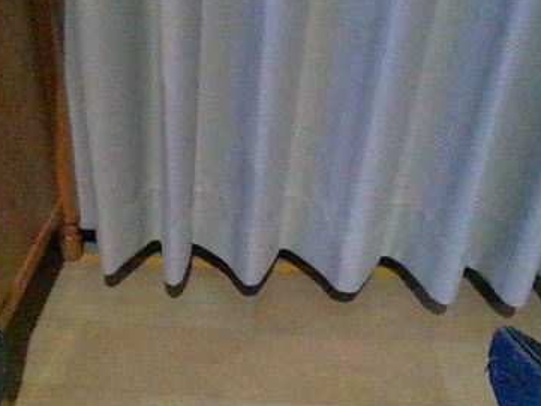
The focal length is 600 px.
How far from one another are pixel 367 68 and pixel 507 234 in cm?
34.2

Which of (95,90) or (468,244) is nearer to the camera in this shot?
(95,90)

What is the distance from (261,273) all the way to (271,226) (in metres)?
0.094

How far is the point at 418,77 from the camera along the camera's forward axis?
2.542ft

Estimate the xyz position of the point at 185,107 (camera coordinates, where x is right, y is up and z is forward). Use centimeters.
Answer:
(-11.5, 12.8, 79.5)

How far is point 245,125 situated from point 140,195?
215 millimetres

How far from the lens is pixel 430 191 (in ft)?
3.008

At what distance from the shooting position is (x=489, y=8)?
77.0 cm

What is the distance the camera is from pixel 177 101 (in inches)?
30.98

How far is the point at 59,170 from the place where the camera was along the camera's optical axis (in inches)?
33.80

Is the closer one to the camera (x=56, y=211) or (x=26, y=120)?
(x=26, y=120)

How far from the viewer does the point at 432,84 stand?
2.758 feet

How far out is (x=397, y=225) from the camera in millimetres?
967

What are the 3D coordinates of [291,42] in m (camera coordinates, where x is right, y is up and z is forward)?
(0.024, 0.195, 0.739)

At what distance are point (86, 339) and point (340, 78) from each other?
0.513 m

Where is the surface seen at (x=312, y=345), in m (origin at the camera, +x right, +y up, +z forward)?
(0.059, -0.205, 0.867)

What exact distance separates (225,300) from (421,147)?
1.219 feet

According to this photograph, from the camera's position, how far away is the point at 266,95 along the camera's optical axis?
77.2cm

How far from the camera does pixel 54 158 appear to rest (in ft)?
2.706

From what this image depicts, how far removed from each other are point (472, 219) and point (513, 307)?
0.531 feet

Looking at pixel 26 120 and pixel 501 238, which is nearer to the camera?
pixel 26 120
